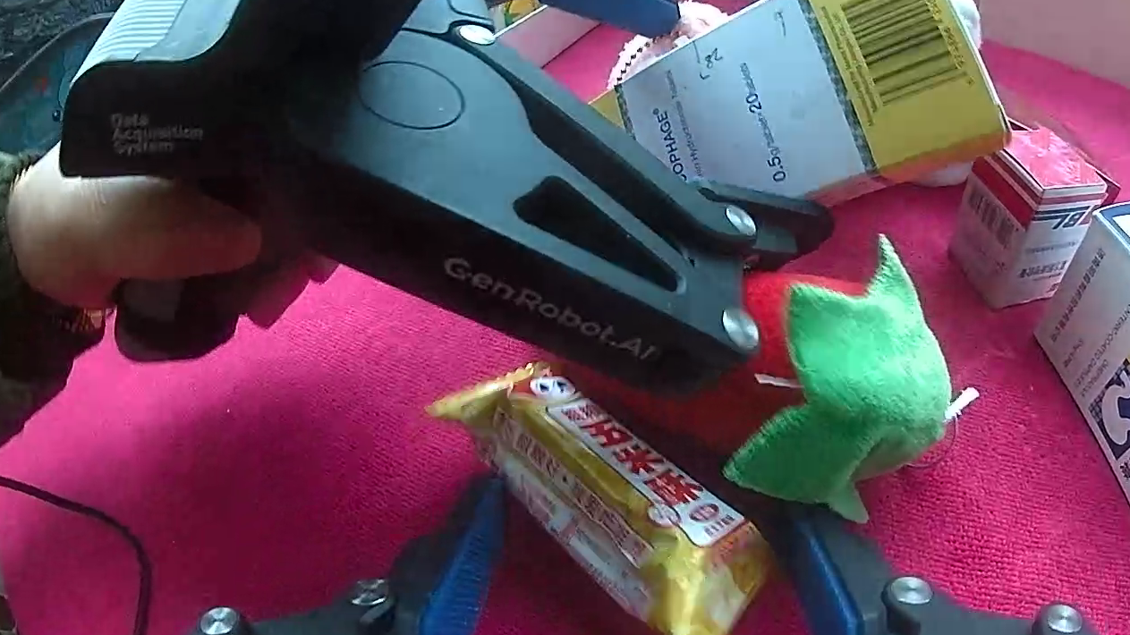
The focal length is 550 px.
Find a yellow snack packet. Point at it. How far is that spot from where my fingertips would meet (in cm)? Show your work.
Where the fingertips would meet: pixel (644, 491), depth ≈ 12.9 cm
Yellow snack packet: pixel (674, 554), depth ≈ 8.8 cm
Forward = object depth - fingertip depth = 8.8 - 12.9 = -4.1 cm
Right of the fingertips ≈ 0.5 cm
Down from the fingertips ≈ 0.0 cm
Distance = √(forward² + right² + down²) = √((-4.1)² + 0.5² + 0.0²) = 4.1 cm
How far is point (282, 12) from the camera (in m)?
0.05
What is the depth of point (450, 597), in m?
0.08
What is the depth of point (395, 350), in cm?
17.2
